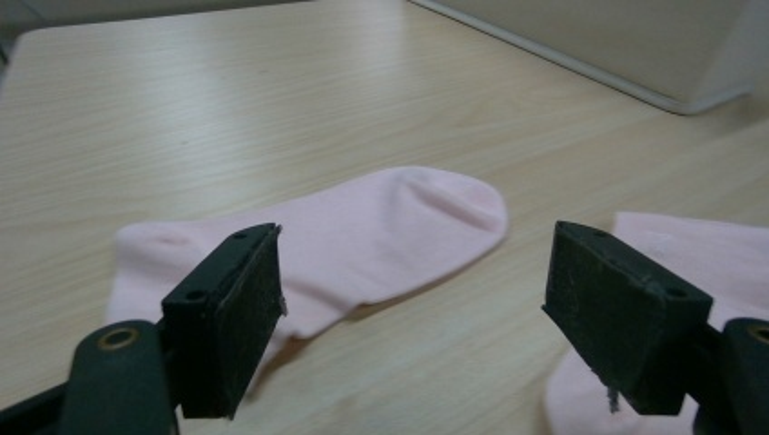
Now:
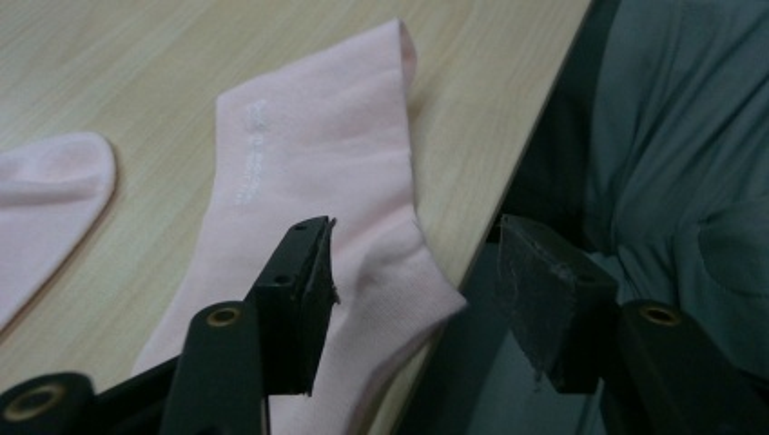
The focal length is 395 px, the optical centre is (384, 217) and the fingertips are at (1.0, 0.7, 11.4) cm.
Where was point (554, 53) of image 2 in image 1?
out of view
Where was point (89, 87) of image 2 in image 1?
[481, 152]
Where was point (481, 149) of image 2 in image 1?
out of view
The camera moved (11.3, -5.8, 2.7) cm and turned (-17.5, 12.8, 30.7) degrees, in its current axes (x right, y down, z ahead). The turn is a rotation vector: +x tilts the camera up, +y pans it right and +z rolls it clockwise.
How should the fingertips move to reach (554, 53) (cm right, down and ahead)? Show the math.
Same point in image 1: out of view, so can't triangulate
Estimated depth ≈ 17.0 cm
Right of the camera = (x − centre x) × depth / focal length = (554 − 384) × 17.0 / 395 = 7.3 cm
Down from the camera = (y − centre y) × depth / focal length = (53 − 217) × 17.0 / 395 = -7.1 cm
From the fingertips = (right, down, depth) − fingertips = (7.3, -7.1, 17.0) − (1.0, 0.7, 11.4) = (6.3, -7.8, 5.6) cm
Between the fingers? no
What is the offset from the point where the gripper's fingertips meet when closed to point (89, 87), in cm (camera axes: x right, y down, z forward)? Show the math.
Same point in image 1: (481, 152)
Lens distortion: small
With the camera's turn undone = (481, 152) rotated by (17.5, -12.8, -30.7) degrees = (315, 3)
Parallax in x = 315 − 89 = 226 px
Pixels from centre = 315 − 384 = -69 px
Depth = (focal length × move right − pixels from centre × move ahead) / parallax = (395 × 11.3 − (-69) × 2.7) / 226 = (4463.5 − (-186.3)) / 226 = 4649.8 / 226 = 20.6 cm
Right of the camera ≈ -15.6 cm
Down from the camera ≈ -6.9 cm
From the fingertips = (right, down, depth) − fingertips = (-15.6, -6.9, 20.6) − (1.0, 0.7, 11.4) = (-16.6, -7.6, 9.2) cm
Between the fingers? no
